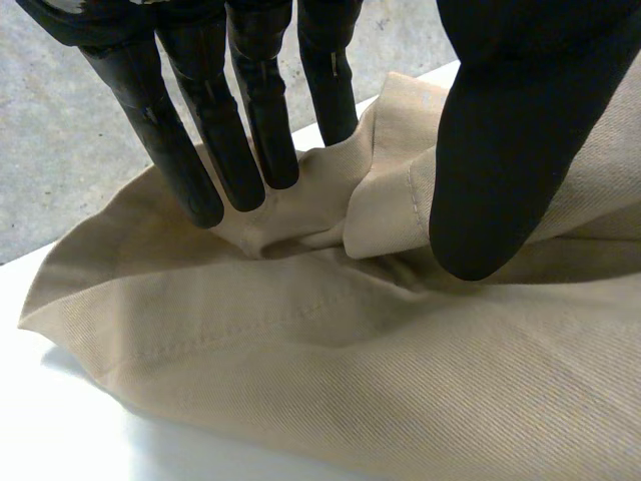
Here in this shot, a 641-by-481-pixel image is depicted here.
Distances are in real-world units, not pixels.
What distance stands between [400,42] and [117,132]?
510 mm

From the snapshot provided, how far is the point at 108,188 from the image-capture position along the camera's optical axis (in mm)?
462

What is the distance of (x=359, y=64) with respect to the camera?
25.85 inches

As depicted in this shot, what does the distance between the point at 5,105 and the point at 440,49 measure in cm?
71.4

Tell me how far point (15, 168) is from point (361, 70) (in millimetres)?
510

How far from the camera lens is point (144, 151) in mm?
479

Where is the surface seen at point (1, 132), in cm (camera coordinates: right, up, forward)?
(-32.4, 11.3, 39.5)

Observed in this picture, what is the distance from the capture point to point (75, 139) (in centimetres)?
43.4

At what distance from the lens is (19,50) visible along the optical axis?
39.4 cm

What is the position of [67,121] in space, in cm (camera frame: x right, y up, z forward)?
(-27.8, 13.4, 42.7)

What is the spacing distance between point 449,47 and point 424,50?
7.9cm

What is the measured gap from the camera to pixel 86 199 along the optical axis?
0.450 meters

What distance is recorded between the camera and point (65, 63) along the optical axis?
1.370 feet

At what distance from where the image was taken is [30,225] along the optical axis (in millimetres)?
422

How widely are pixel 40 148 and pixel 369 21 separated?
0.524 metres

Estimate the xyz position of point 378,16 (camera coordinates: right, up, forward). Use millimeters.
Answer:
(96, 387, 664)

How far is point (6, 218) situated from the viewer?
40.9 cm
